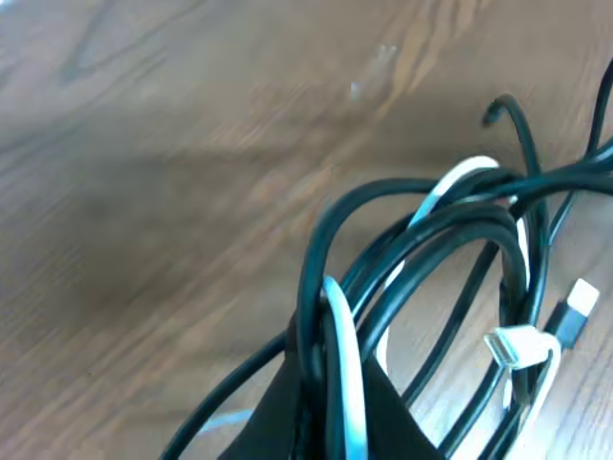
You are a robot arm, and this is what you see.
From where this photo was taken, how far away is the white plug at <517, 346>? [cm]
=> 10.7 centimeters
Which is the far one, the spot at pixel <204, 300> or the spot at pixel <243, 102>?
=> the spot at pixel <243, 102>
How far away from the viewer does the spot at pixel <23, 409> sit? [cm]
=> 29.0 centimeters
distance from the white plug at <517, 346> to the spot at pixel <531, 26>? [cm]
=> 46.8 centimeters
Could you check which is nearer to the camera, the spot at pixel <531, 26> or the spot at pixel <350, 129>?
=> the spot at pixel <350, 129>
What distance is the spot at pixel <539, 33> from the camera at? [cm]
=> 44.0 centimeters
